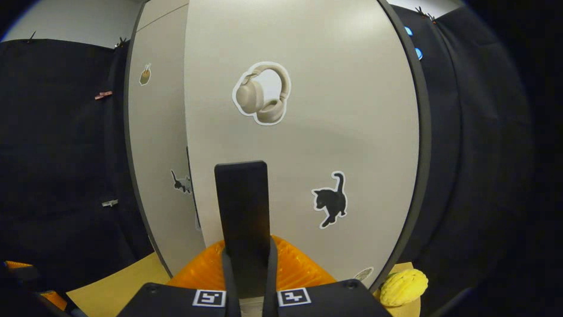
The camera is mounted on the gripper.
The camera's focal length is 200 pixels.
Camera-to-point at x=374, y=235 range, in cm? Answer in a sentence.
Seen from the camera, the point at x=374, y=235 lies at a depth of 15.0 centimetres.
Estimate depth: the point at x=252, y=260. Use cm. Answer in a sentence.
Looking through the camera, the point at x=252, y=260 is about 10.6 centimetres away.
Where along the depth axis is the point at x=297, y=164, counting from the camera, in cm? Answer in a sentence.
Measured from the camera, the point at x=297, y=164 is 12.9 centimetres away.
